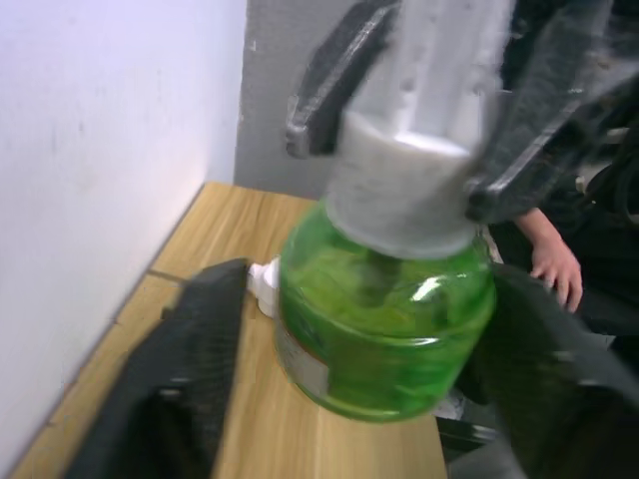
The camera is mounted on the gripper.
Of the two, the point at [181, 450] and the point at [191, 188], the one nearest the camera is the point at [181, 450].
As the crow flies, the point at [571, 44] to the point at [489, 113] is 2.1cm.
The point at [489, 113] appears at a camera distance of 6.0cm.
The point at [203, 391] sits 6.2cm from the camera.
